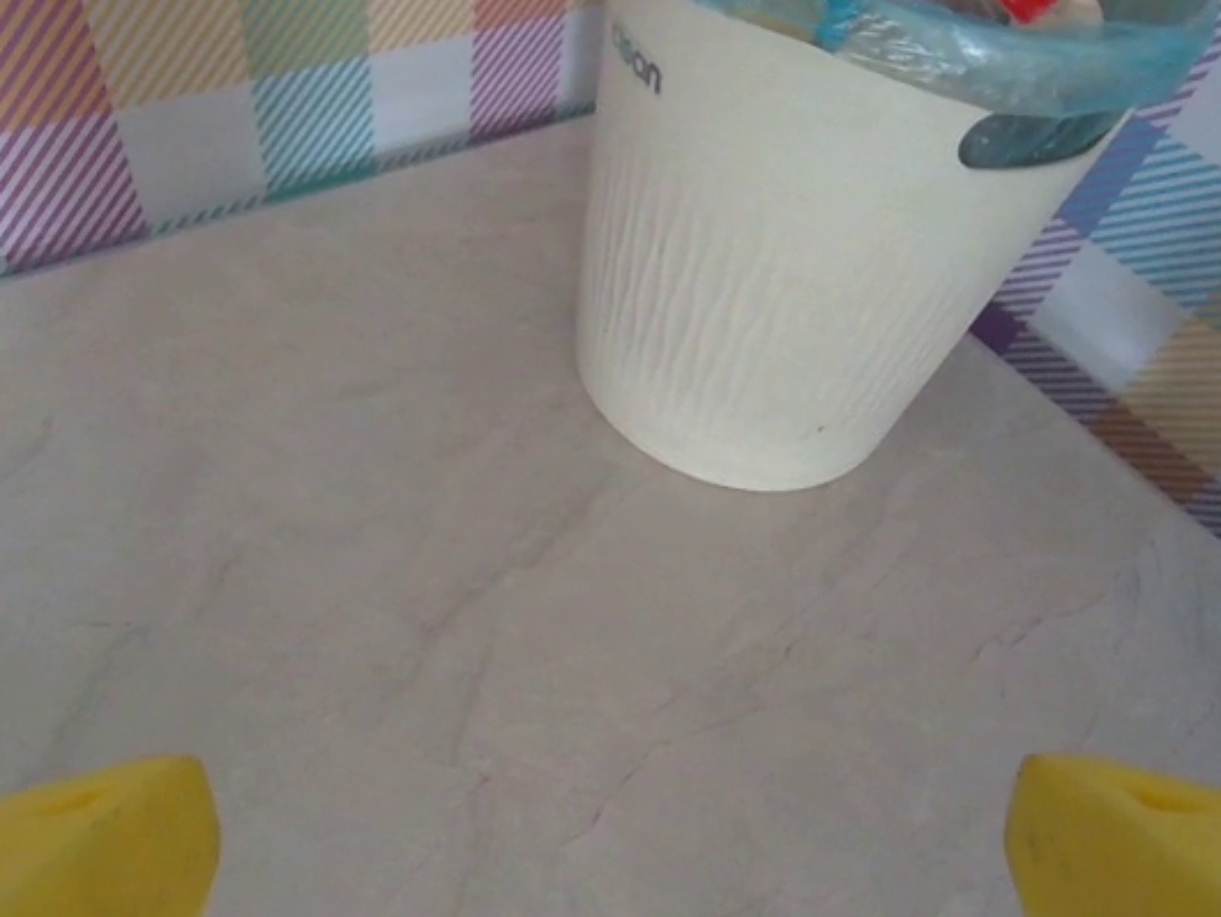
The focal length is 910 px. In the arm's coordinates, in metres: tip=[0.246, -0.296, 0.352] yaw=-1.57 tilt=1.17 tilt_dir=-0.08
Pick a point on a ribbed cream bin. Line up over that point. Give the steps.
Ribbed cream bin: pixel (798, 249)
Spot straight below the gripper: below the image
Error right in the image ≈ 0.112 m
Error up in the image ≈ 0.294 m
Image right, in the arm's axes = (cos(yaw), sin(yaw)) = (cos(-1.57), sin(-1.57)) = (0.001, -1.000)
Image up, in the arm's axes = (-sin(yaw), cos(yaw)) = (1.000, 0.001)
Move = error right × image right + error up × image up = 0.112 × (0.001, -1.000) + 0.294 × (1.000, 0.001) = (0.294, -0.112) m
Goal = tip + move = (0.246, -0.296) + (0.294, -0.112) = (0.540, -0.408) m
Length of the move = √(0.294² + (-0.112)²) = 0.315 m
Lined up before moving (within 0.02 m)? 0.315 ≥ 0.02, so no
